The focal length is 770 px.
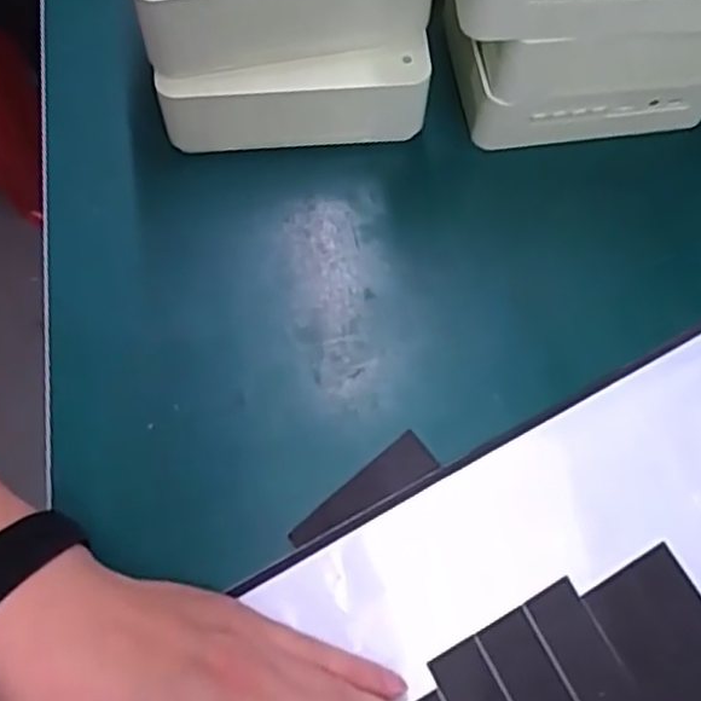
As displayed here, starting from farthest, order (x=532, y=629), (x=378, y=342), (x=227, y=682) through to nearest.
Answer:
(x=378, y=342) > (x=532, y=629) > (x=227, y=682)

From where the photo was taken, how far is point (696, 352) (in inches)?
15.41

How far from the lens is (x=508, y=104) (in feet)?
1.243

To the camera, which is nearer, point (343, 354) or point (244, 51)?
point (244, 51)

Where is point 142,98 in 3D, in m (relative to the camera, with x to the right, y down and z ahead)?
(-0.110, -0.133, 0.388)

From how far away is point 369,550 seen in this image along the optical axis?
365 mm

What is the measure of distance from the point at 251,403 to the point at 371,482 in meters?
0.068

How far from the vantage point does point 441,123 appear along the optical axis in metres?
0.413

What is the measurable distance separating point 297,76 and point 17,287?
3.202 feet

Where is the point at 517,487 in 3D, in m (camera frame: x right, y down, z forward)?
(0.078, 0.061, 0.373)

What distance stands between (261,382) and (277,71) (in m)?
0.154

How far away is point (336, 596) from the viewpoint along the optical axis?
1.183 ft

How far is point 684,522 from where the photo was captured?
1.217 ft

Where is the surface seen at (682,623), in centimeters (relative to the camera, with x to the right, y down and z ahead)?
(14.5, 11.6, 36.1)

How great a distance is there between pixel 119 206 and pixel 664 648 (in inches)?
13.18

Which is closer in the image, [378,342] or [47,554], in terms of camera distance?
[47,554]

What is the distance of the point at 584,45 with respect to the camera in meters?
0.336

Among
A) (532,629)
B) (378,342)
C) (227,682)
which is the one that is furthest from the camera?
(378,342)

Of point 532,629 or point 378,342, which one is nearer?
point 532,629

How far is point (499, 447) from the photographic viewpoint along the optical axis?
37.7 cm

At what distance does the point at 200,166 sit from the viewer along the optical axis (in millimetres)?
417

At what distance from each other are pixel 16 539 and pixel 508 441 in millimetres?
216

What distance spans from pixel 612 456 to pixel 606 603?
6.4 cm
